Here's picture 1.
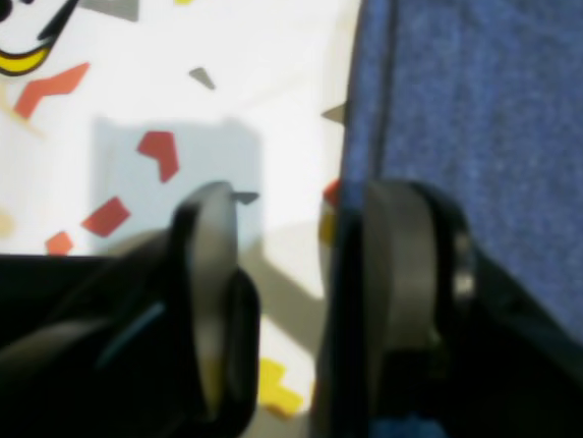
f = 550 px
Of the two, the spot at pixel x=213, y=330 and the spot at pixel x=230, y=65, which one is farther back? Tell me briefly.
The spot at pixel x=230, y=65.

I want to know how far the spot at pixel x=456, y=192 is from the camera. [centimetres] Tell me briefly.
Estimated at 12.1 centimeters.

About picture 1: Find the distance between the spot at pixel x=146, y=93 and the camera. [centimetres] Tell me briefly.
Looks like 13.8 centimeters.

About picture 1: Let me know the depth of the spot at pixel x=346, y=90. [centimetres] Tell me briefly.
It's roughly 13.1 centimeters from the lens.

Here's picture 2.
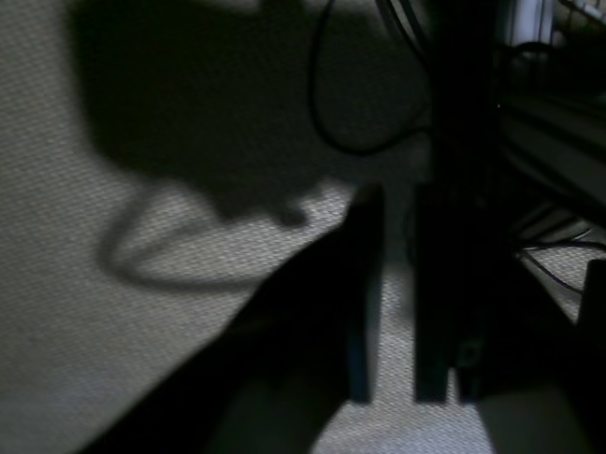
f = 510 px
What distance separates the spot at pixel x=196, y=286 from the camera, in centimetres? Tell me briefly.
It's 64.3 centimeters away.

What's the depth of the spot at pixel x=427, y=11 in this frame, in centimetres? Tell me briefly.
Approximately 50.4 centimeters.

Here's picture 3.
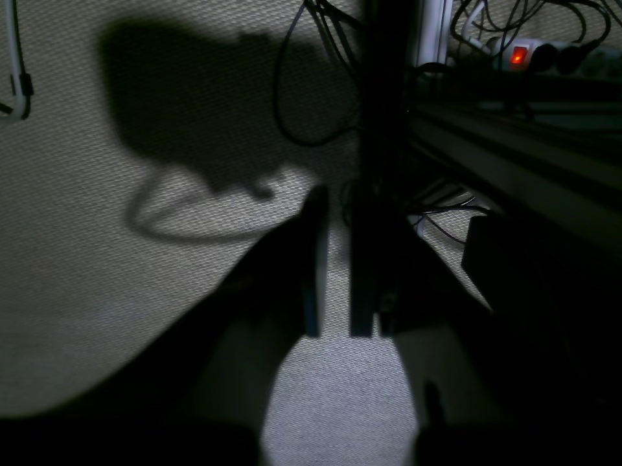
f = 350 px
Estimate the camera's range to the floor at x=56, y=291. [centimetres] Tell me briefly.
67.6 centimeters.

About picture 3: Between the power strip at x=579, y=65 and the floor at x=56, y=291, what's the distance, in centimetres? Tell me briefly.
approx 90.9 centimeters

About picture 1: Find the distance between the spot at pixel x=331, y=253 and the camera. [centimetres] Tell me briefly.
The camera is 12.1 centimeters from the spot at pixel x=331, y=253.

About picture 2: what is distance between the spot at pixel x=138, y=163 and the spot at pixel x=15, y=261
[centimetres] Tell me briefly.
Close to 19.6 centimeters.

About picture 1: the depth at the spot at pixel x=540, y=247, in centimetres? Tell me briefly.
Its depth is about 11.5 centimeters.

